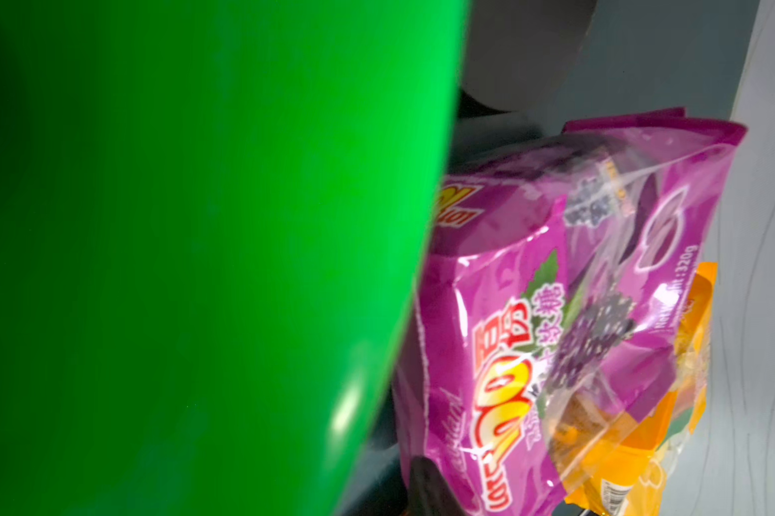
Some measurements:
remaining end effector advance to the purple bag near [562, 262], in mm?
Approximately 28 millimetres
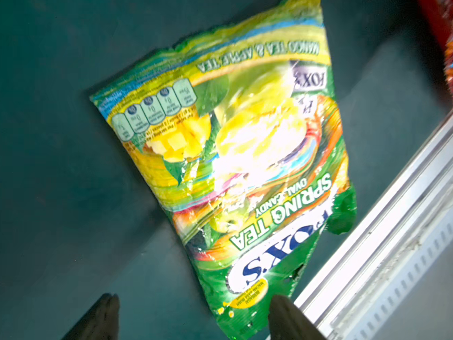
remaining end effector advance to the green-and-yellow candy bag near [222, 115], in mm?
Approximately 52 millimetres
